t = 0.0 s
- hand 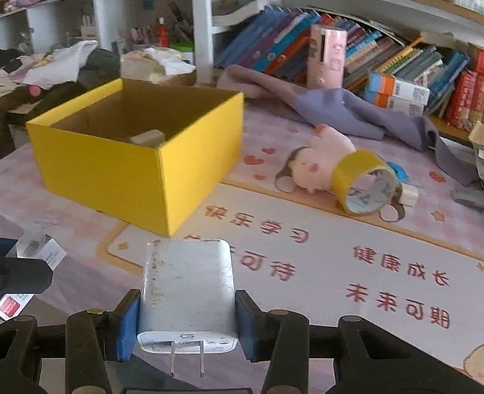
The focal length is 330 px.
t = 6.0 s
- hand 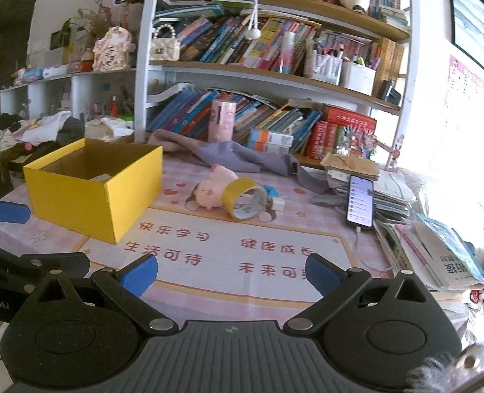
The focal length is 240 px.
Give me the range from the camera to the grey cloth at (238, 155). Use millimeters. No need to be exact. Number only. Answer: 736
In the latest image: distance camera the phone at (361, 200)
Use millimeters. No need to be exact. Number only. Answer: 561
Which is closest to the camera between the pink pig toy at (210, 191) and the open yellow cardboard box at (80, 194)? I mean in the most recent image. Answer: open yellow cardboard box
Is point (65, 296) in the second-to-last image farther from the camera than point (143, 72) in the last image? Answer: No.
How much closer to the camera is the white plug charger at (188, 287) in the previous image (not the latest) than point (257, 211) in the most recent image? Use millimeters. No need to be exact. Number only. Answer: 389
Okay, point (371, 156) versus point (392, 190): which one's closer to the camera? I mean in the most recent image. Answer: point (392, 190)
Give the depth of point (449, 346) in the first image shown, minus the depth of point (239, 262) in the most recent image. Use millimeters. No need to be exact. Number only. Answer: -101
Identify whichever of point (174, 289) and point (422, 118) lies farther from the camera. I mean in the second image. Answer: point (422, 118)
